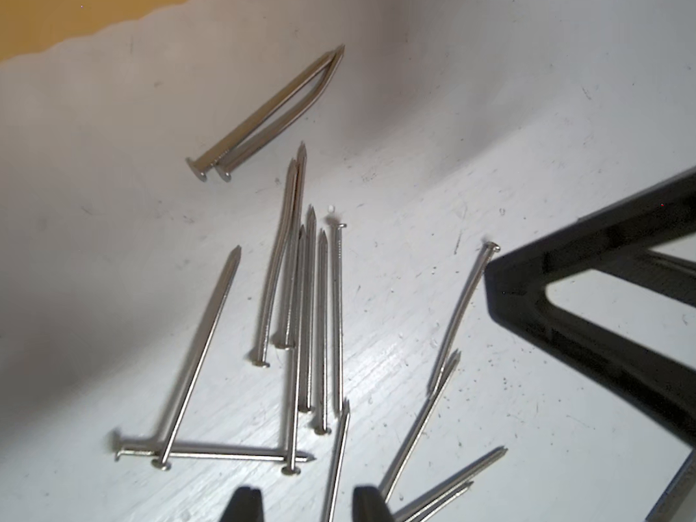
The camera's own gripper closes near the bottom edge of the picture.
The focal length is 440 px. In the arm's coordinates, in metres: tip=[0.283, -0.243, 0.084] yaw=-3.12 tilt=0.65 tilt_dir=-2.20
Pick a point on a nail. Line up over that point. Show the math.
Nail: at (201, 345)
Going straight down, the gripper lands at: (231, 411)
Error right in the picture ~ -0.011 m
Error up in the picture ~ 0.023 m
Picture right, in the arm's axes = (cos(yaw), sin(yaw)) = (cos(-3.12), sin(-3.12)) = (-1.000, -0.022)
Picture up, in the arm's axes = (-sin(yaw), cos(yaw)) = (0.022, -1.000)
Move = error right * picture right + error up * picture up = -0.011 * (-1.000, -0.022) + 0.023 * (0.022, -1.000) = (0.012, -0.023) m
Target = tip + move = (0.283, -0.243) + (0.012, -0.023) = (0.295, -0.266) m
Distance to move = sqrt(0.012**2 + (-0.023)**2) = 0.026 m
Lined up already (within 0.02 m)? 0.026 >= 0.02, so no
